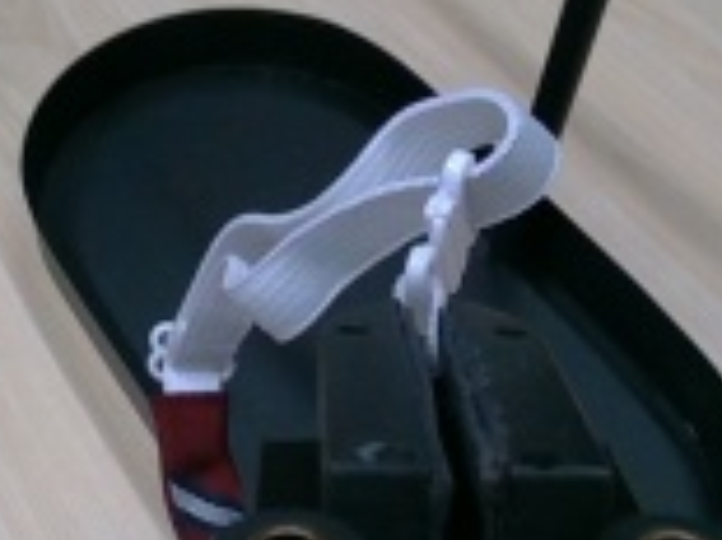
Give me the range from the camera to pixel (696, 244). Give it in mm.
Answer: 396 mm.
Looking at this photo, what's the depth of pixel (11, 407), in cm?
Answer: 32.1 cm.
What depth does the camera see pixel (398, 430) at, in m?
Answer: 0.081 m.
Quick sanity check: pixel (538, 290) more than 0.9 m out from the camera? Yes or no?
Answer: No.
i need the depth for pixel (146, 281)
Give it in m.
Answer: 0.354 m.
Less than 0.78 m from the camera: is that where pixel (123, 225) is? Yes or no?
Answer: Yes.
